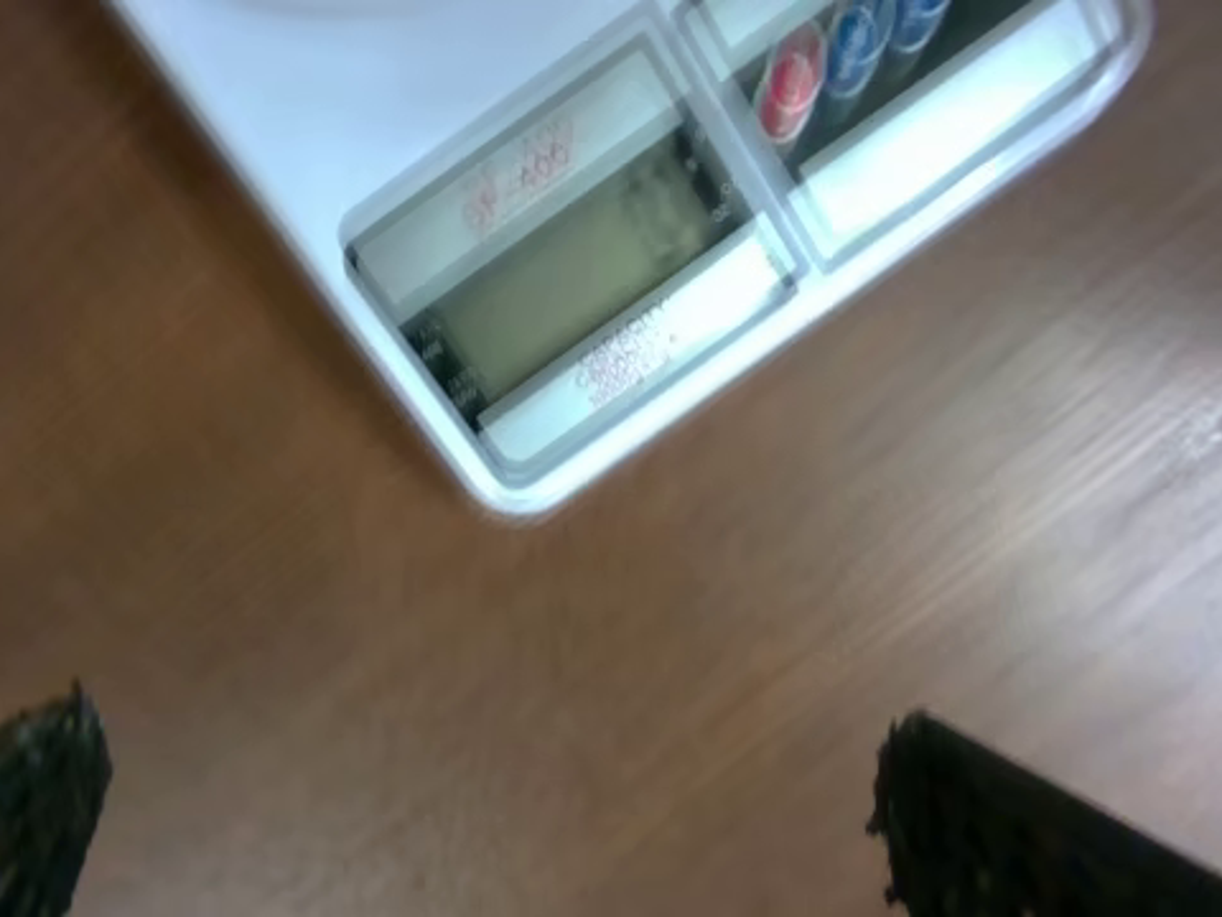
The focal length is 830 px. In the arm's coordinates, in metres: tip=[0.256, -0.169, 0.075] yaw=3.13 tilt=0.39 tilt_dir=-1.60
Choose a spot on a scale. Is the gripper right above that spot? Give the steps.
Scale: at (584, 189)
Where the gripper would land: (500, 591)
Error right in the image ≈ 0.014 m
Error up in the image ≈ 0.080 m
Image right, in the arm's axes = (cos(yaw), sin(yaw)) = (cos(3.13), sin(3.13)) = (-1.000, 0.012)
Image up, in the arm's axes = (-sin(yaw), cos(yaw)) = (-0.012, -1.000)
Move = error right · image right + error up · image up = 0.014 · (-1.000, 0.012) + 0.080 · (-0.012, -1.000) = (-0.015, -0.080) m
New position = tip + move = (0.256, -0.169) + (-0.015, -0.080) = (0.241, -0.249) m
Length of the move = √((-0.015)² + (-0.080)²) = 0.081 m
Lined up (within 0.02 m)? 0.081 ≥ 0.02, so no
